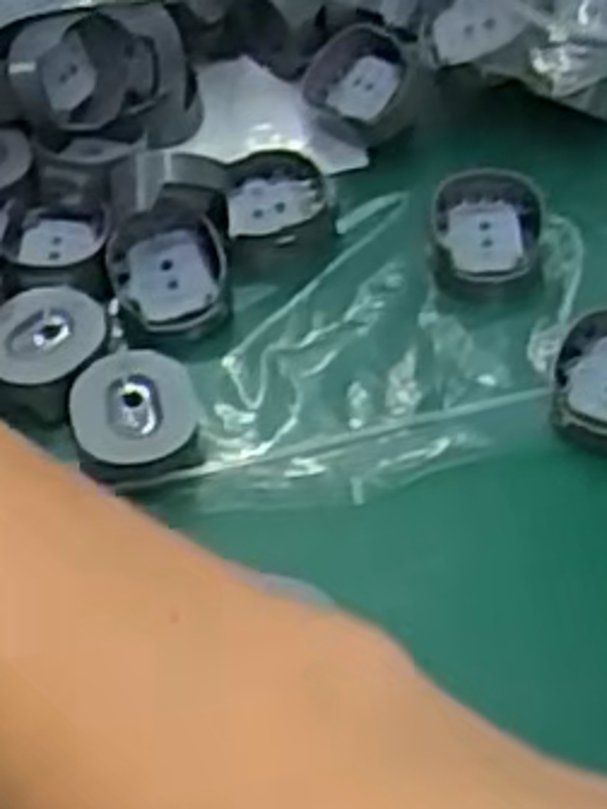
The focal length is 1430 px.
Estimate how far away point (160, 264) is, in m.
0.308
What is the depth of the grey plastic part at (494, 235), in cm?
32.0
